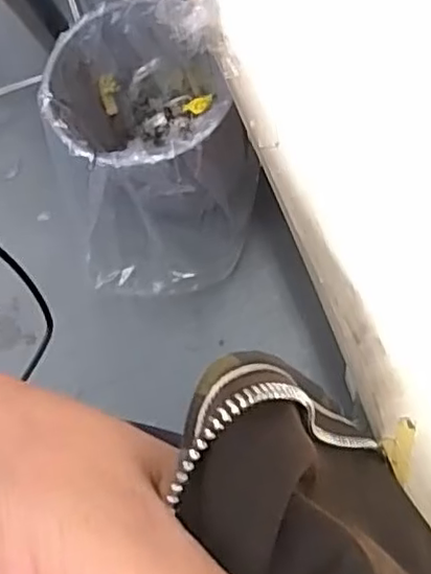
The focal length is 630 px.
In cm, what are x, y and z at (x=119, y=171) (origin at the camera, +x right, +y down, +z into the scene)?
(-11.7, -15.2, 82.4)

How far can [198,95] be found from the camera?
41.24 inches

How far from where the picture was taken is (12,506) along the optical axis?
123 mm

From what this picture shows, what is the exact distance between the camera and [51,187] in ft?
4.199

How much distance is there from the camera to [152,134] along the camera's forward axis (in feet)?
3.361

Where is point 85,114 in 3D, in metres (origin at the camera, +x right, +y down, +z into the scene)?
(-0.192, -0.268, 0.979)

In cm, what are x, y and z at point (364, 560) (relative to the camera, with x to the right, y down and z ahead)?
(3.2, 5.7, 13.6)

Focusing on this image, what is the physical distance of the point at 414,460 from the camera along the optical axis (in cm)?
21.3

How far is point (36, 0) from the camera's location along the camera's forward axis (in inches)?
43.42

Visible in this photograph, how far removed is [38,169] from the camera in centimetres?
126.5

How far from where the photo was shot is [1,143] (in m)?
1.243

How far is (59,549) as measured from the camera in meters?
0.119
